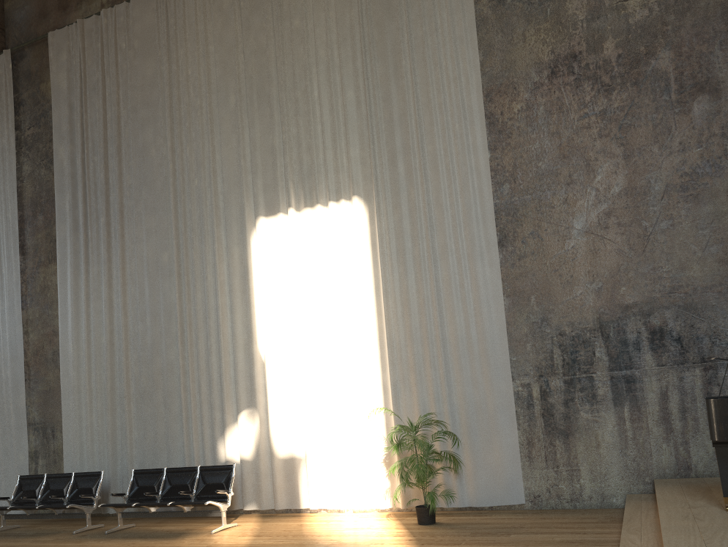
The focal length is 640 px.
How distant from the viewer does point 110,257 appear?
1107 centimetres

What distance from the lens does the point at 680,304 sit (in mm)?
7587

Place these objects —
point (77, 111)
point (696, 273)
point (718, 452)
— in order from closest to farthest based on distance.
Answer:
point (718, 452) → point (696, 273) → point (77, 111)

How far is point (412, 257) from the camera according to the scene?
8.86m

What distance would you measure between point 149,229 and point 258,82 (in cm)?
293

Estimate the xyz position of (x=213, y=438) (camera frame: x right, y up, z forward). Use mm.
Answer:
(-2310, -2519, 9639)

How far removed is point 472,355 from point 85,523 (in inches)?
261

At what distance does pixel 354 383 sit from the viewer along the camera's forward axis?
8.87 m

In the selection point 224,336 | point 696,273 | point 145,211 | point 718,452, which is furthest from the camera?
point 145,211

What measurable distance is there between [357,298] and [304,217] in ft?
4.88

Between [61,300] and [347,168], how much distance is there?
224 inches

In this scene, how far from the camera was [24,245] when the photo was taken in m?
12.1

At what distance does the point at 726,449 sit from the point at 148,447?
826 centimetres

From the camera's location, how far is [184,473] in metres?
8.87

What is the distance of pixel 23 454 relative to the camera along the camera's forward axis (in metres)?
11.2

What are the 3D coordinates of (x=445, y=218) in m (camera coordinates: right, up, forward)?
(1.09, 0.72, 8.75)

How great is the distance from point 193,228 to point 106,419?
3482mm

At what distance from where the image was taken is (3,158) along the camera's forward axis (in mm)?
12439

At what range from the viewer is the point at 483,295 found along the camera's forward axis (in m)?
8.36

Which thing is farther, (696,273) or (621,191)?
(621,191)

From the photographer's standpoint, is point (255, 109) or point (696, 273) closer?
point (696, 273)

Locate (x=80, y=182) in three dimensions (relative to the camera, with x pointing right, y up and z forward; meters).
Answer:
(-4.90, 1.54, 11.47)

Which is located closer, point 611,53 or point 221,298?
point 611,53
